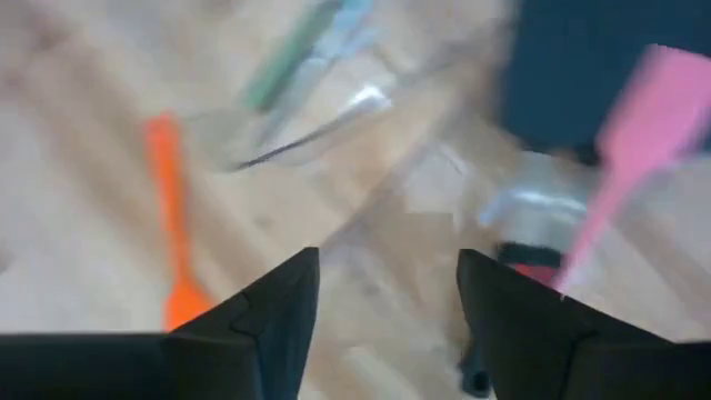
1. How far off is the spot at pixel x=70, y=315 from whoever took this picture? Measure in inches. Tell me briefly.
Depth: 11.9 in.
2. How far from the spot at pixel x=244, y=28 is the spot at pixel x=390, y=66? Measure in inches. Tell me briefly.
The distance is about 4.9 in.
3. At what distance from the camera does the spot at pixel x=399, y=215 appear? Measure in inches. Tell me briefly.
11.2 in, roughly.
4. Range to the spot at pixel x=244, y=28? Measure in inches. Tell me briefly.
Somewhere near 11.5 in.
